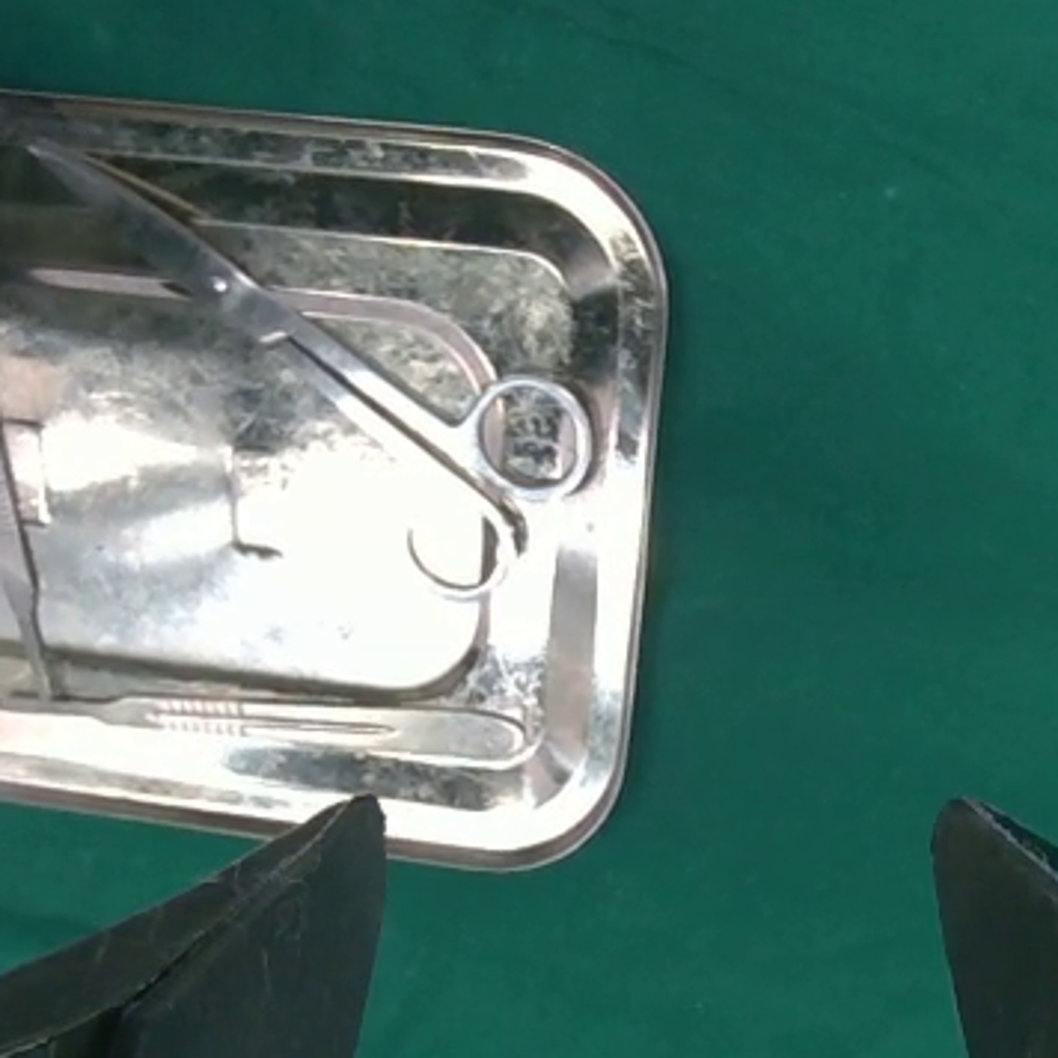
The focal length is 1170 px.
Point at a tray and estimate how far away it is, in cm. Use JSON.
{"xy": [260, 655], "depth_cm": 28.5}
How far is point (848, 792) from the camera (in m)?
0.28
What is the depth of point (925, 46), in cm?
22.6
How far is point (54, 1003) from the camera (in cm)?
8.2
